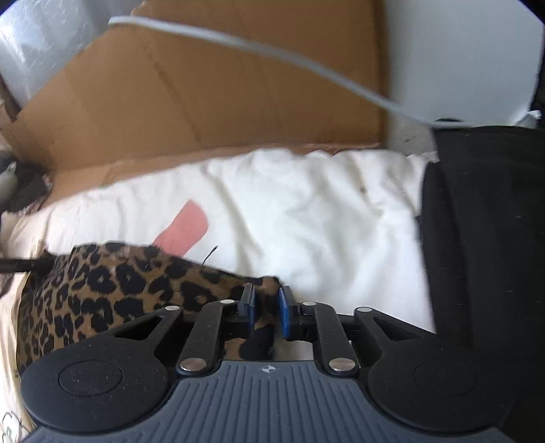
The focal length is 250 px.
### Give me the range from the camera to pixel 333,146.
Around 0.26 metres.

### I need the actual distance from pixel 287,96 to pixel 333,146, not the on-screen one.
I'd say 0.07 metres.

### Any idea how far pixel 407,184 is from pixel 217,245?
Best guess: 0.17 metres.

### From this vantage point, how far off is pixel 407,184?
Maybe 0.19 metres.

